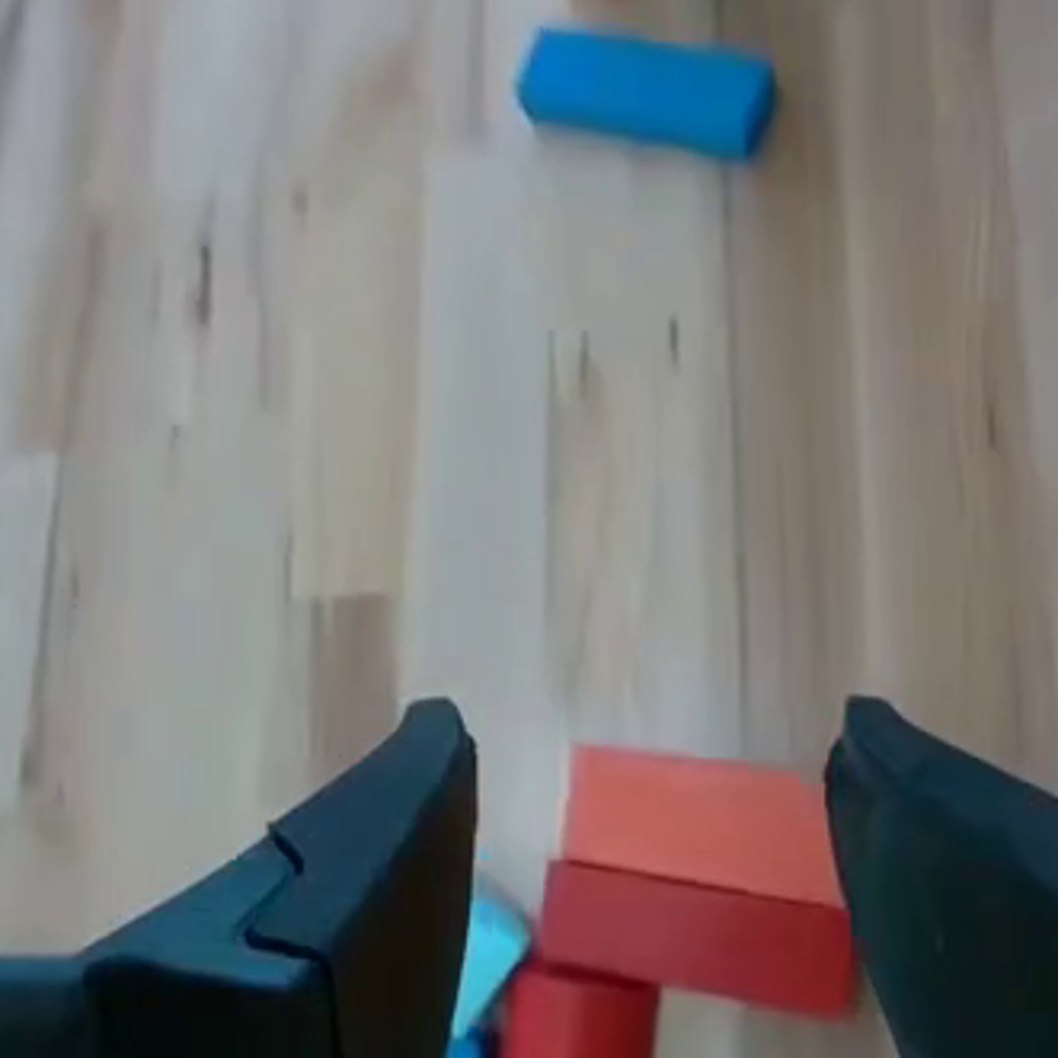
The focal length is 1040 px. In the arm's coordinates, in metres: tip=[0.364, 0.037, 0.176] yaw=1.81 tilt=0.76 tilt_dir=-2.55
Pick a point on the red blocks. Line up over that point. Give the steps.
Red blocks: pixel (701, 871)
Where the gripper would land: (800, 862)
Error right in the image ≈ -0.023 m
Error up in the image ≈ -0.001 m
Image right, in the arm's axes = (cos(yaw), sin(yaw)) = (cos(1.81), sin(1.81)) = (-0.237, 0.972)
Image up, in the arm's axes = (-sin(yaw), cos(yaw)) = (-0.972, -0.237)
Move = error right × image right + error up × image up = -0.023 × (-0.237, 0.972) + (-0.001) × (-0.972, -0.237) = (0.006, -0.022) m
New position = tip + move = (0.364, 0.037) + (0.006, -0.022) = (0.370, 0.015) m
Length of the move = √(0.006² + (-0.022)²) = 0.023 m
Lined up to begin with (within 0.02 m)? 0.023 ≥ 0.02, so no
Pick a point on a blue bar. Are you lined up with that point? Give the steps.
Blue bar: pixel (644, 91)
Where the gripper would land: (800, 862)
Error right in the image ≈ -0.024 m
Error up in the image ≈ 0.218 m
Image right, in the arm's axes = (cos(yaw), sin(yaw)) = (cos(1.81), sin(1.81)) = (-0.237, 0.972)
Image up, in the arm's axes = (-sin(yaw), cos(yaw)) = (-0.972, -0.237)
Move = error right × image right + error up × image up = -0.024 × (-0.237, 0.972) + 0.218 × (-0.972, -0.237) = (-0.206, -0.075) m
New position = tip + move = (0.364, 0.037) + (-0.206, -0.075) = (0.158, -0.038) m
Length of the move = √((-0.206)² + (-0.075)²) = 0.219 m
Lined up (within 0.02 m)? 0.219 ≥ 0.02, so no
